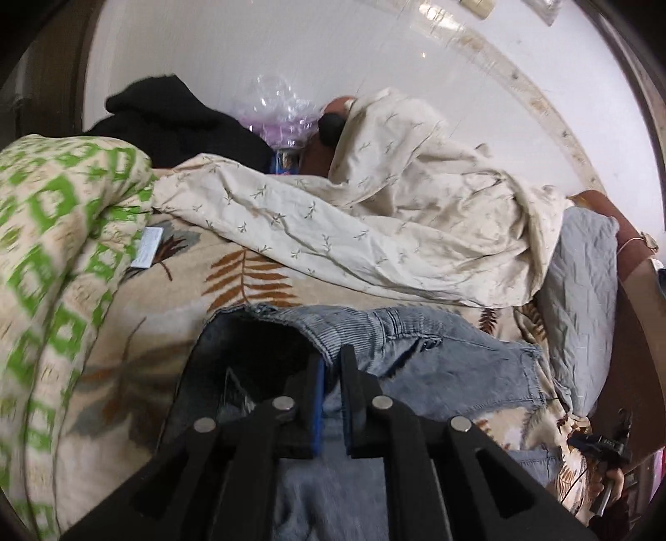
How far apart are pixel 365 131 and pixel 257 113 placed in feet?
0.812

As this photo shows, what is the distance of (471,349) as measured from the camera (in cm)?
33.9

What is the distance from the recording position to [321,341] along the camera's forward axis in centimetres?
11.4

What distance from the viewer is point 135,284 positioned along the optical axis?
229 millimetres

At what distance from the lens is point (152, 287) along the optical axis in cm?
24.0

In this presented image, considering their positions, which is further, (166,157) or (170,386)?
(166,157)

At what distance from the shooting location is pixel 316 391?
0.281ft

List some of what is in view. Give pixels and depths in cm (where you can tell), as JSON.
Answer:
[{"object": "cream sprigged sheet", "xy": [375, 217], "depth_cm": 42.0}, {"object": "blue denim pants", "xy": [437, 346]}, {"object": "small white tag", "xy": [148, 248], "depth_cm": 25.8}, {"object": "green-and-cream quilt", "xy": [54, 233]}]

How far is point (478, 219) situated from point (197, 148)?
1.840 feet

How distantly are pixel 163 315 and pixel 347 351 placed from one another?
0.710ft

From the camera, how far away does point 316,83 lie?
1.670 ft

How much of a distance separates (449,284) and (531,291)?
1.024 feet

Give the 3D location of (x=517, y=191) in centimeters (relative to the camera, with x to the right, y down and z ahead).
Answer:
(46.1, -22.9, 46.7)

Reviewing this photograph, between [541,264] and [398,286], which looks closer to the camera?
[398,286]

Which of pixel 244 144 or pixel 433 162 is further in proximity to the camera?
pixel 433 162

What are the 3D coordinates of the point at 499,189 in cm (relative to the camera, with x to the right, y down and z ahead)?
(39.2, -22.1, 46.1)

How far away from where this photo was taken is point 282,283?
1.064 feet

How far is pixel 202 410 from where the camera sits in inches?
7.25
